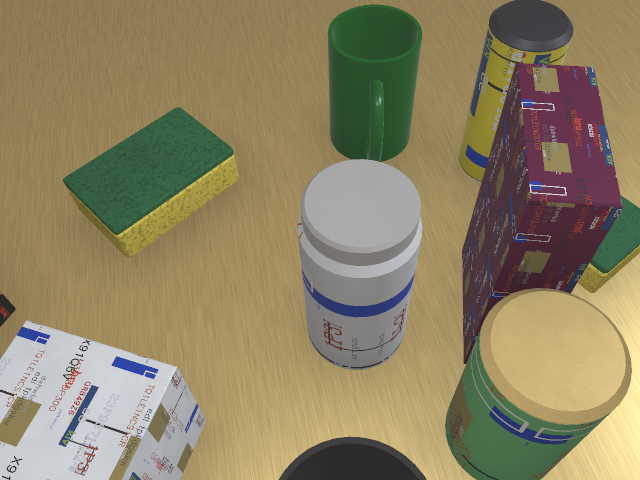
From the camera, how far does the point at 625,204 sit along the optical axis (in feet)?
1.398

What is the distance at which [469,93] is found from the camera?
54.4 centimetres

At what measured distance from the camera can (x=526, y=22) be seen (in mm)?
385

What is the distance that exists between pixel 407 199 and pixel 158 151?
240 mm

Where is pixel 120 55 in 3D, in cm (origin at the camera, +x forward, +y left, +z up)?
(59.1, 19.5, 18.0)

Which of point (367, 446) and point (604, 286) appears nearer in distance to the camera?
point (367, 446)

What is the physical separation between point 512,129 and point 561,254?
6.7 centimetres

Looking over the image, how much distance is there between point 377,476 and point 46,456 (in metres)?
0.158

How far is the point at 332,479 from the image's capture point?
0.988 ft

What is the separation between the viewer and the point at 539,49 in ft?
1.228

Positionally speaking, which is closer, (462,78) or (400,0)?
(462,78)

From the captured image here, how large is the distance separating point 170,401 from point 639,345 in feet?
0.986

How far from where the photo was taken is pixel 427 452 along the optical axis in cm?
36.3

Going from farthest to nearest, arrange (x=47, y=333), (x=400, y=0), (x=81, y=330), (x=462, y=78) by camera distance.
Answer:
(x=400, y=0) → (x=462, y=78) → (x=81, y=330) → (x=47, y=333)

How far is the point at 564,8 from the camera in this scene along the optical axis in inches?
24.13

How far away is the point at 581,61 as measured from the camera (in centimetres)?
56.5

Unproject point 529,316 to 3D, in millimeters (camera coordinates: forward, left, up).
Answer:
(278, -96, -35)
